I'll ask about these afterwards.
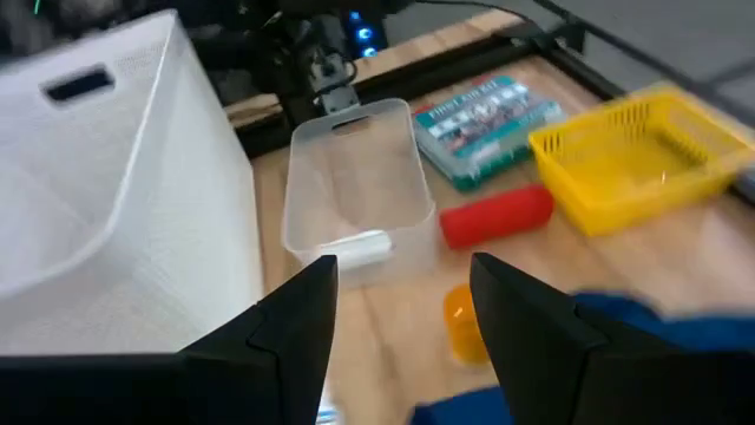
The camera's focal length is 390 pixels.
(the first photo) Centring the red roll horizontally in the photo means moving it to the left.
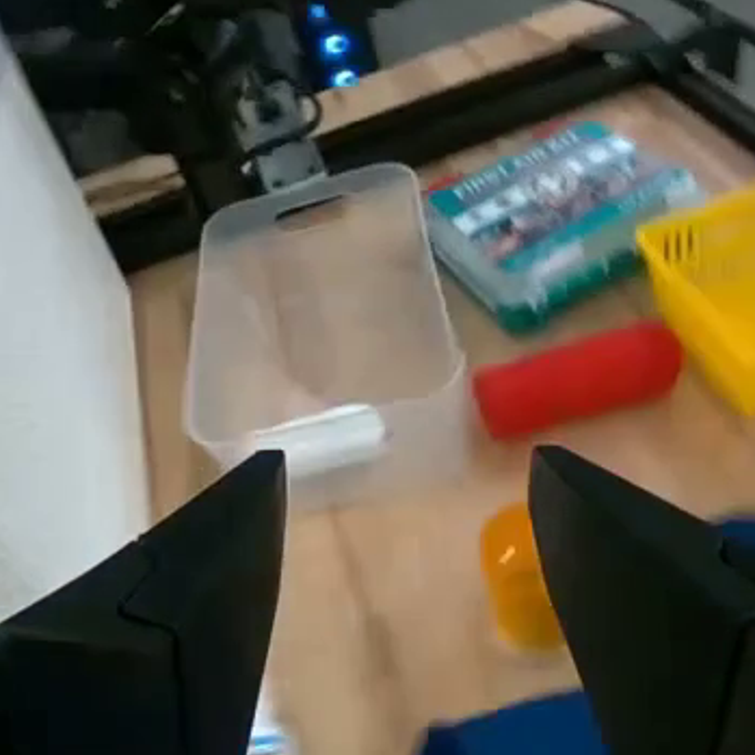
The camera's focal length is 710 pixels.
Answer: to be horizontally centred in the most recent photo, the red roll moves left.
